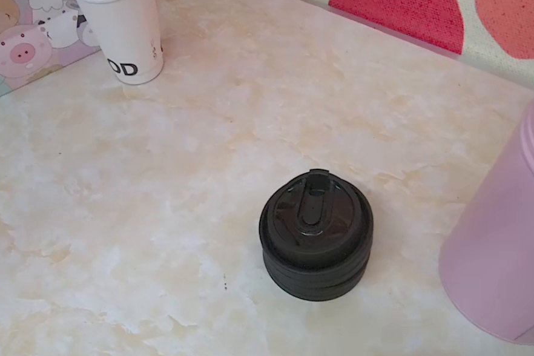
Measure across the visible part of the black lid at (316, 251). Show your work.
True size ≈ 9.7 cm
Endpoints: (316, 169), (316, 299)
Apparent size = 299 - 169 = 130 px
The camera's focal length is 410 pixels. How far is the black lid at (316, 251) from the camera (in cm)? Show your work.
Distance = focal length * true size / apparent size = 410 * 9.7 / 130 = 30.6 cm
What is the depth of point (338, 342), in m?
0.32
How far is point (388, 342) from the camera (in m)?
0.31
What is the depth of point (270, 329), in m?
0.33
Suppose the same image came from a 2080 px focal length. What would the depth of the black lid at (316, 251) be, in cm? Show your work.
Distance = focal length * true size / apparent size = 2080 * 9.7 / 130 = 155.2 cm
